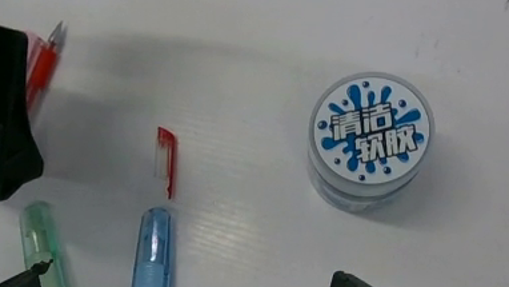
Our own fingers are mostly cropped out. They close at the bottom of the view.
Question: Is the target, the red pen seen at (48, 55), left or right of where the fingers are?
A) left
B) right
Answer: A

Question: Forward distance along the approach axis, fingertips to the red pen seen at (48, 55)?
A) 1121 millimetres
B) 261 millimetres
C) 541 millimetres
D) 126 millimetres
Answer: B

